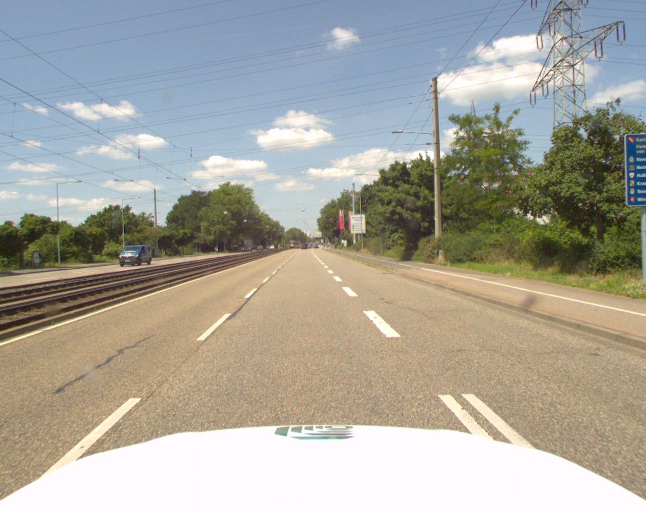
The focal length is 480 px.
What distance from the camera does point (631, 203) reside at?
1241 cm

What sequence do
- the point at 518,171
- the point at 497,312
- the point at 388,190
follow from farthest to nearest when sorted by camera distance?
1. the point at 388,190
2. the point at 518,171
3. the point at 497,312

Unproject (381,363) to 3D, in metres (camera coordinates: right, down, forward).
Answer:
(0.75, 1.36, 6.22)

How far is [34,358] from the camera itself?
6.72 m

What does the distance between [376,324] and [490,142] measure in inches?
884

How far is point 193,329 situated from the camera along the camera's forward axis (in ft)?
28.9

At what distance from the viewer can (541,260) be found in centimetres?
1994

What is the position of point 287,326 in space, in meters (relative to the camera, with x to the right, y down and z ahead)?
(-0.67, 1.31, 8.96)

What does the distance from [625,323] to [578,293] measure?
458cm

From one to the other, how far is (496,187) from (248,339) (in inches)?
885

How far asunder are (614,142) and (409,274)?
30.5 ft

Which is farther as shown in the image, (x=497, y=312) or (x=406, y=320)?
(x=497, y=312)

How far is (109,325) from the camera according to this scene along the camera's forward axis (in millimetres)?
9339

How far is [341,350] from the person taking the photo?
22.7 ft

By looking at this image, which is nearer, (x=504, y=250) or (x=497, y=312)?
(x=497, y=312)

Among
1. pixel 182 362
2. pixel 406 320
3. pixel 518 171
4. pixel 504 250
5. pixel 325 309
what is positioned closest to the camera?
pixel 182 362

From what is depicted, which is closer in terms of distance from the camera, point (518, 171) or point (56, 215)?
point (518, 171)

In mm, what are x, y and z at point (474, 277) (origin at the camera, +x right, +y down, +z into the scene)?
(5710, 798, 18288)

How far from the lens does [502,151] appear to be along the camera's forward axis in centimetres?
2627

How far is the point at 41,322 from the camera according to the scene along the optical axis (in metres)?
11.0

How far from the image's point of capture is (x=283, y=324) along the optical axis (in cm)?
909

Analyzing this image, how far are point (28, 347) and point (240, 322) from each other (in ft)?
11.8

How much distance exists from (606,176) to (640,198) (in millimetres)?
3843
